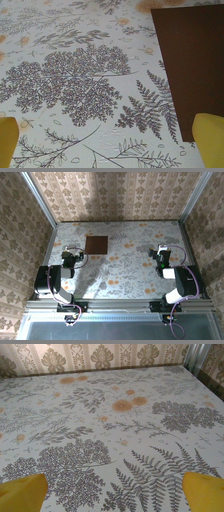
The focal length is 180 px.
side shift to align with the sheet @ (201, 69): right by 11cm
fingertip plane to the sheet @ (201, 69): 10cm
